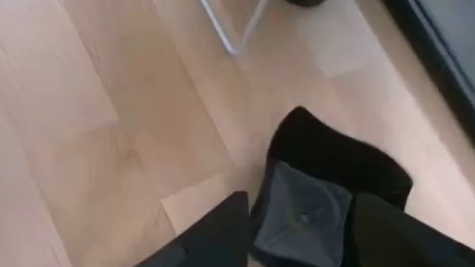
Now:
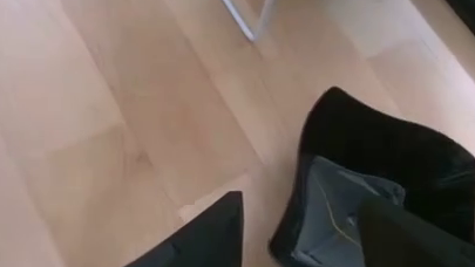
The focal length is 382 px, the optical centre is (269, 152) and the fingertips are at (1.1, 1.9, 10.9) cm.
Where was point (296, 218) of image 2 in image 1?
[261, 213]
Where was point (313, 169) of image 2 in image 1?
[277, 173]
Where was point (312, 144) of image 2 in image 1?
[278, 153]
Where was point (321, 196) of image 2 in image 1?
[283, 195]
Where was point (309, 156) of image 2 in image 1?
[273, 161]
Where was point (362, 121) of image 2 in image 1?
[322, 137]
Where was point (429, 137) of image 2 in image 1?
[376, 154]
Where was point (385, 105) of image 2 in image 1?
[341, 123]
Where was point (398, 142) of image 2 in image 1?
[349, 156]
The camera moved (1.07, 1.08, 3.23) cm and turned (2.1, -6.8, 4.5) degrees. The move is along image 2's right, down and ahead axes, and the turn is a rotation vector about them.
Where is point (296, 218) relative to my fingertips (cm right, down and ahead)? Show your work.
Match in image 1: (261, 213)
Lens distortion: small
Without the rotation = (261, 213) rotated by (-2.1, 6.8, -4.5) degrees = (312, 226)
Parallax in x = 312 − 296 = 16 px
Pixels from centre = 312 − 269 = 43 px
Depth = (focal length × move right − pixels from centre × move ahead) ÷ parallax = (382 × 1.07 − 43 × 3.23) ÷ 16 = (408.74 − 138.89) ÷ 16 = 269.85 ÷ 16 = 16.9 cm
Right of the camera = (x − centre x) × depth ÷ focal length = (296 − 269) × 16.9 ÷ 382 = 1.2 cm
Down from the camera = (y − centre y) × depth ÷ focal length = (218 − 152) × 16.9 ÷ 382 = 2.9 cm
From the fingertips = (right, down, depth) − fingertips = (1.2, 2.9, 16.9) − (1.1, 1.9, 10.9) = (0.1, 1.0, 6.0) cm
Is that point where the fingertips would close? no
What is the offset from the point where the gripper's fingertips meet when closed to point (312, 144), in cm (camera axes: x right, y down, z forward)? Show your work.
Match in image 1: (278, 153)
Lens distortion: small
Without the rotation = (278, 153) rotated by (-2.1, 6.8, -4.5) degrees = (324, 165)
Parallax in y = 165 − 144 = 21 px
Pixels from centre = 165 − 152 = 13 px
Depth = (focal length × move down − pixels from centre × move ahead) ÷ parallax = (382 × 1.08 − 13 × 3.23) ÷ 21 = (412.56 − 41.99) ÷ 21 = 370.57 ÷ 21 = 17.6 cm
Right of the camera = (x − centre x) × depth ÷ focal length = (312 − 269) × 17.6 ÷ 382 = 2.0 cm
Down from the camera = (y − centre y) × depth ÷ focal length = (144 − 152) × 17.6 ÷ 382 = -0.4 cm
From the fingertips = (right, down, depth) − fingertips = (2.0, -0.4, 17.6) − (1.1, 1.9, 10.9) = (0.9, -2.3, 6.7) cm
Is that point where the fingertips would close? no
